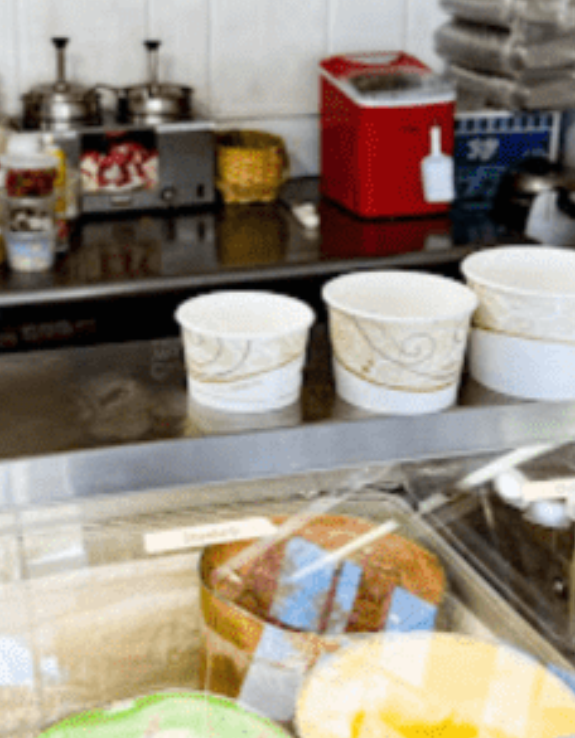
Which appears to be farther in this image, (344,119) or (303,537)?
(344,119)

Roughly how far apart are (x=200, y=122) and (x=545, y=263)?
209cm

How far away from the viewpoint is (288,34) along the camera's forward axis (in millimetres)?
3739

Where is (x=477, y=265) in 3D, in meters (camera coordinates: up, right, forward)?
(0.11, 0.19, 1.42)

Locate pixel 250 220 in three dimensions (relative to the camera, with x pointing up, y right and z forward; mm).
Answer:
(377, -93, 3460)

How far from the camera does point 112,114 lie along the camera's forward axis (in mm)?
3495

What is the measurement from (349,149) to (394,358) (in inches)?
88.0

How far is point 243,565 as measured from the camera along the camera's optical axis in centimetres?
155

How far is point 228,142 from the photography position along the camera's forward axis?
363 centimetres

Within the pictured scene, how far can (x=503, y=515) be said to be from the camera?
1.57m

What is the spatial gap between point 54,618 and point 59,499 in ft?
1.06

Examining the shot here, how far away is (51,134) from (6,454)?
2.15m

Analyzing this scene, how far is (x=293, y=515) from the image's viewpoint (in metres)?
1.51

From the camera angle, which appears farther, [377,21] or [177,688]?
[377,21]

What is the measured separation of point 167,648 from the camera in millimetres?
1571

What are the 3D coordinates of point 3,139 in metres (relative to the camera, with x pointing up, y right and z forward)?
(0.56, -0.69, 3.28)

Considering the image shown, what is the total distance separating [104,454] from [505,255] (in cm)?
50

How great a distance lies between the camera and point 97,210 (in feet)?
11.1

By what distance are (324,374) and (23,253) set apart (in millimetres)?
1762

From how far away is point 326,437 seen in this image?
4.19ft
